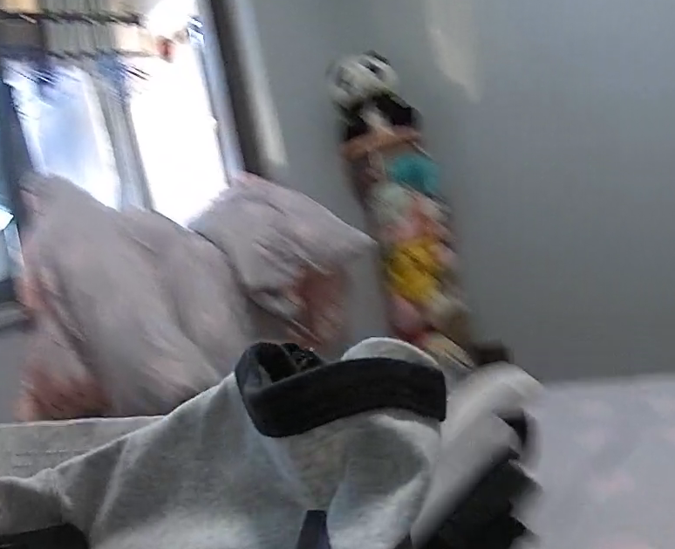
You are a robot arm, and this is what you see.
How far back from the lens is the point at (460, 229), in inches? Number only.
88

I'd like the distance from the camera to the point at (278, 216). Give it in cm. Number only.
177

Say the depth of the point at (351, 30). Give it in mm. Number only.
2384

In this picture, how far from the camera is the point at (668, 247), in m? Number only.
1.76

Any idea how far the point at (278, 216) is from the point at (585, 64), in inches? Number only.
42

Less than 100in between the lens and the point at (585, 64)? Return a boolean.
true

